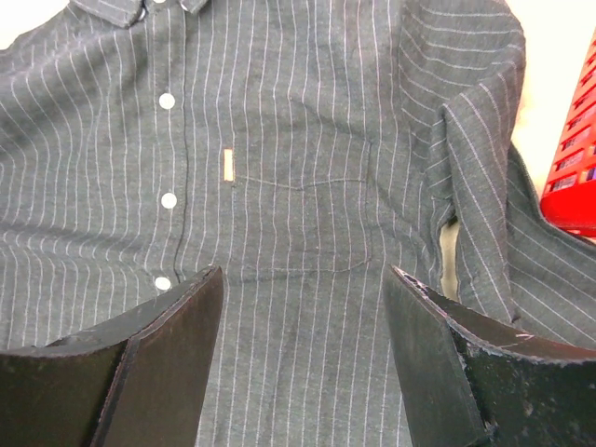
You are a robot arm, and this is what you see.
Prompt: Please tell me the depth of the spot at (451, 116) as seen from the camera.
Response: It's 0.228 m away.

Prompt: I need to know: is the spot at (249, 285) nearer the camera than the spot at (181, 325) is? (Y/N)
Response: N.

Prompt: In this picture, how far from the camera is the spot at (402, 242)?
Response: It's roughly 0.268 m from the lens.

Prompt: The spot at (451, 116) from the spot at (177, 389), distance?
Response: About 0.214 m, straight-line.

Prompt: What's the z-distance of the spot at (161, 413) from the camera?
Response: Somewhere near 0.086 m.

